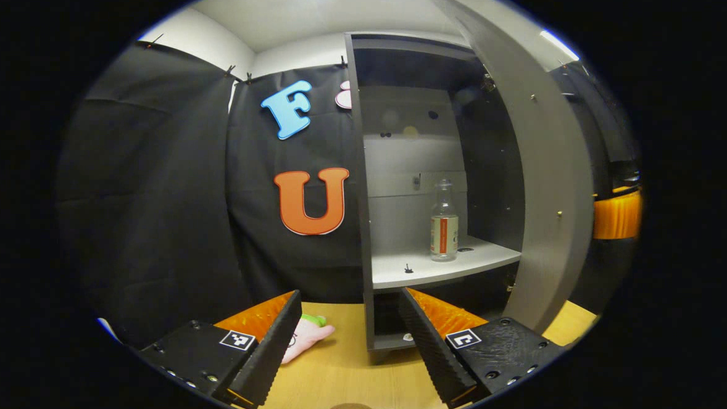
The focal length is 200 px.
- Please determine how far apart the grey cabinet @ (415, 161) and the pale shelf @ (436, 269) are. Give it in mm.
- They're about 373 millimetres apart.
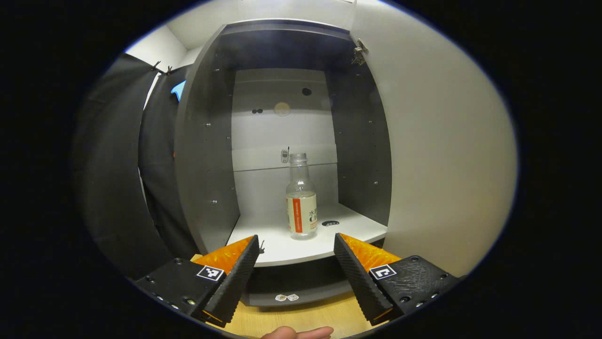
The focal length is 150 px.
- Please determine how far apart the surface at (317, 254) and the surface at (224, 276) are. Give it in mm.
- They're about 198 millimetres apart.
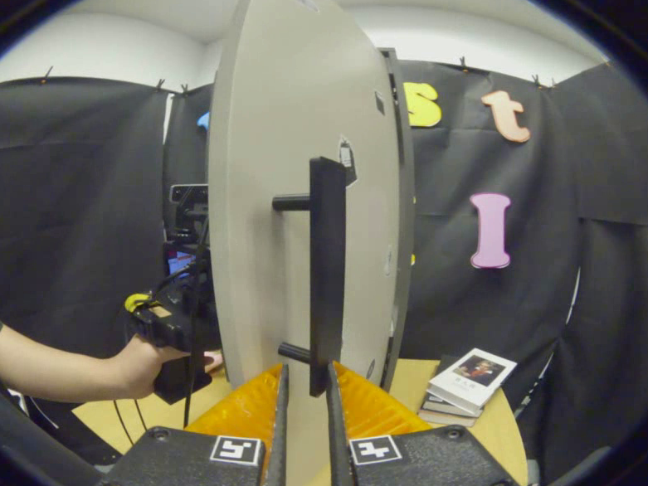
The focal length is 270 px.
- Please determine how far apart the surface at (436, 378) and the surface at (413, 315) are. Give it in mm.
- They're about 380 millimetres apart.
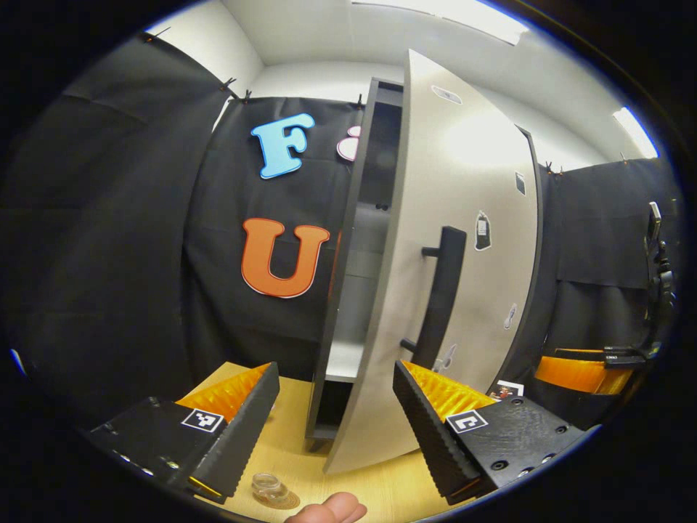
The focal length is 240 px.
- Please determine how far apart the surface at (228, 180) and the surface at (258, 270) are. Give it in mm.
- They're about 418 millimetres apart.
